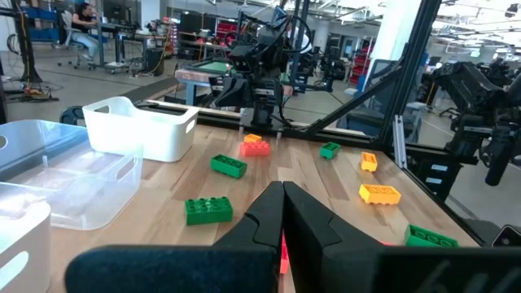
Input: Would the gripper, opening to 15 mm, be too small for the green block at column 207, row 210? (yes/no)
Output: yes
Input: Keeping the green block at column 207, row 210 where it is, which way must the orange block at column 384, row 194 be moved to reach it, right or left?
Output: left
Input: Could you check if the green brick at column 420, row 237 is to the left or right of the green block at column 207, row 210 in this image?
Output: right
